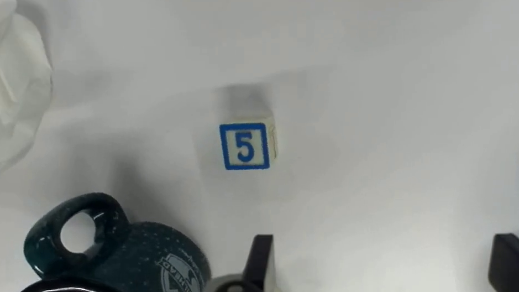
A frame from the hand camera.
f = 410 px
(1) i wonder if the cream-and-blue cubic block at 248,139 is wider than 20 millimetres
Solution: Yes.
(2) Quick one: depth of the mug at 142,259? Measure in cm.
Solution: Approx. 26.7 centimetres.
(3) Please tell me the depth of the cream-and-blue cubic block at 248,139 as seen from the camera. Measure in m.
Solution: Approx. 0.251 metres.
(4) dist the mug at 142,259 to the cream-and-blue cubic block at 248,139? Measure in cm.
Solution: Approx. 10.6 centimetres.
